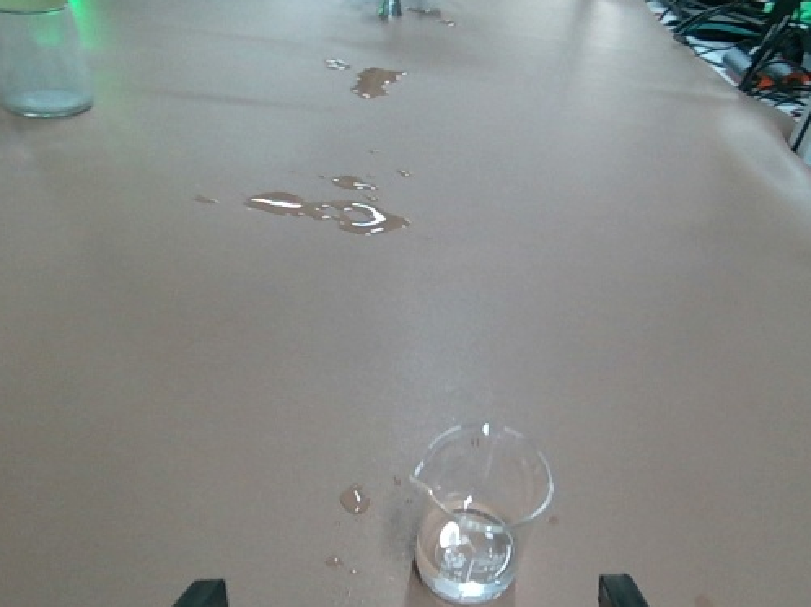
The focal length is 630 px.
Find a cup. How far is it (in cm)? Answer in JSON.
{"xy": [484, 475], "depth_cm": 31.3}
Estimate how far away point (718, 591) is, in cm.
28.0
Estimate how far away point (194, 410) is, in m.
0.32
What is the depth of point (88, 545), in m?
0.26
